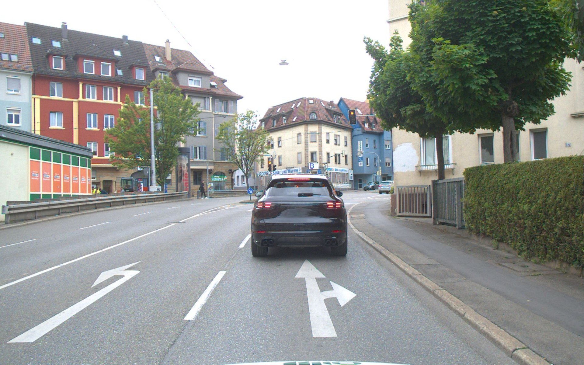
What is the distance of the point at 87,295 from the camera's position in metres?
6.88

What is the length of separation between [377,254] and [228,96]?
62.9 metres

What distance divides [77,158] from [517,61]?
27.1 metres

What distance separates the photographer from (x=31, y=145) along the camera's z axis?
79.8 feet

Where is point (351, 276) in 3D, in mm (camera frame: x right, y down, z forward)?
(903, 1508, 8054)

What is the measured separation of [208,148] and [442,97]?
60.7 metres

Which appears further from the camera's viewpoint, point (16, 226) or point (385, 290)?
point (16, 226)

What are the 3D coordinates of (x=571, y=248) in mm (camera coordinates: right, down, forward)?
(3961, 949, 7067)

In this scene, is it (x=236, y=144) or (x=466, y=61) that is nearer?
(x=466, y=61)

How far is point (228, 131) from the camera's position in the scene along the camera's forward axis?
6733cm

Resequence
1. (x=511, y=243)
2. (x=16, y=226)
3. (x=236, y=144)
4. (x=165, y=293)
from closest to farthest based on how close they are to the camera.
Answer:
(x=165, y=293) < (x=511, y=243) < (x=16, y=226) < (x=236, y=144)

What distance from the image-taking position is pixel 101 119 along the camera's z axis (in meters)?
59.9

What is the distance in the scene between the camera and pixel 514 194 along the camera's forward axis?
8646 mm

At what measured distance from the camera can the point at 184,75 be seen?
2677 inches

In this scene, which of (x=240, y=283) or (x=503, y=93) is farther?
(x=503, y=93)

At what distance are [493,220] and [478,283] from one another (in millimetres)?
3091

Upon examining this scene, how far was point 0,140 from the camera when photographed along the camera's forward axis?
21.6m

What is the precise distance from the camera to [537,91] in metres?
9.89

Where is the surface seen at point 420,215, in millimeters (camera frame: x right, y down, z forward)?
(4715, 1324, 18774)

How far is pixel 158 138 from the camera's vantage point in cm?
4381

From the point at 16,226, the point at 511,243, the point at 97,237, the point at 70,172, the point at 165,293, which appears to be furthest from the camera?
the point at 70,172

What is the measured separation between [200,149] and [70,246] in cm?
6018

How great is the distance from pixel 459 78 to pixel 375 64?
651 cm
